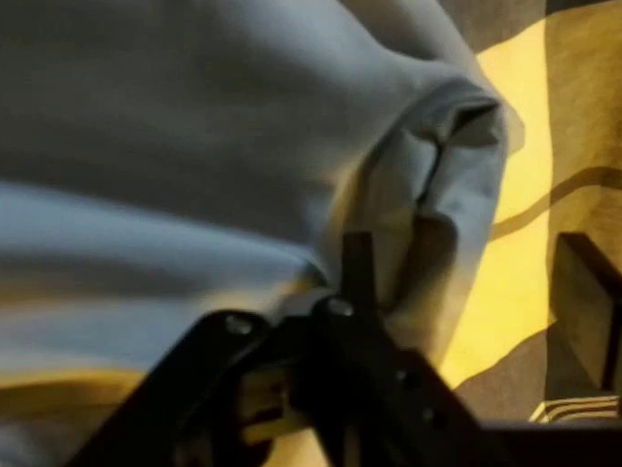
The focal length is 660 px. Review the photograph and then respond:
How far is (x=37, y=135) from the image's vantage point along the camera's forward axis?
14.5 centimetres

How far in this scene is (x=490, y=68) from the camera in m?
0.216

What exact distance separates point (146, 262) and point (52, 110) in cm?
3.8

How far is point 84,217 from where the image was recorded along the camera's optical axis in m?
0.146

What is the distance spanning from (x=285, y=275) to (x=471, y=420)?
0.083m

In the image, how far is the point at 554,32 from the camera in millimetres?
221

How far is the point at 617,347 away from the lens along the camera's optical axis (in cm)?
13.1

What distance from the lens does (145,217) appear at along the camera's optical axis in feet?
0.504

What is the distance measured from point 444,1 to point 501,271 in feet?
0.406

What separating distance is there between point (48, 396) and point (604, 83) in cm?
21.1

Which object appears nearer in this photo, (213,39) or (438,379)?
(438,379)

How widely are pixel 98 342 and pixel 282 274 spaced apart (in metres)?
0.045

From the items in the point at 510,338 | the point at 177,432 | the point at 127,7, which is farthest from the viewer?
the point at 510,338

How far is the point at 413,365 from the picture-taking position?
3.94 inches

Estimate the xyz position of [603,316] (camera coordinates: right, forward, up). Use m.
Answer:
(0.060, 0.133, -0.017)

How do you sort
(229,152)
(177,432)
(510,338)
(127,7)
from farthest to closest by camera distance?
(510,338), (229,152), (127,7), (177,432)

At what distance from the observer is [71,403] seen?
0.492 feet

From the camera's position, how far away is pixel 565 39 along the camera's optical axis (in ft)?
0.736

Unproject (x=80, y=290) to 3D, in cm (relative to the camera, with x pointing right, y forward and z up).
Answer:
(-4.9, 14.4, -1.2)

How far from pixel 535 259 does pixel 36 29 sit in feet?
0.714

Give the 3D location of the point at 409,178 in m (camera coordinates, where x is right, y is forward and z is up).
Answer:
(0.026, 0.175, 0.015)

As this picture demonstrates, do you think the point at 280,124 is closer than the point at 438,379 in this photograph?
No

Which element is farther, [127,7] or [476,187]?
[476,187]
